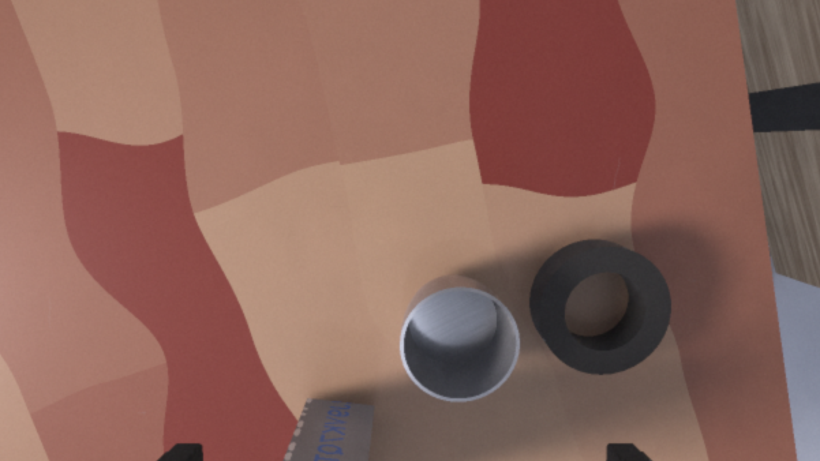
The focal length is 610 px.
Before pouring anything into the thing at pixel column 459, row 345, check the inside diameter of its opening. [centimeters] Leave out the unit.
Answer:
4
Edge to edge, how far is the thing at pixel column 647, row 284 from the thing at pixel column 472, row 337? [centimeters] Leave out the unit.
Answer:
1
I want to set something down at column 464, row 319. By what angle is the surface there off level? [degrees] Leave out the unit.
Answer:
0
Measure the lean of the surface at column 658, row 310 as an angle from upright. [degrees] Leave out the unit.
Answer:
90
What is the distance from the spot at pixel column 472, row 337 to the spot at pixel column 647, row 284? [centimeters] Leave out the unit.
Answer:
7
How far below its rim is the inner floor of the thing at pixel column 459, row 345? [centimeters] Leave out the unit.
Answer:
3
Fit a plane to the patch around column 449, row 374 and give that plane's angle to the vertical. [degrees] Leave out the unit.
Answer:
6
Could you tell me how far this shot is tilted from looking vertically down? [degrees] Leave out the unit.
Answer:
8
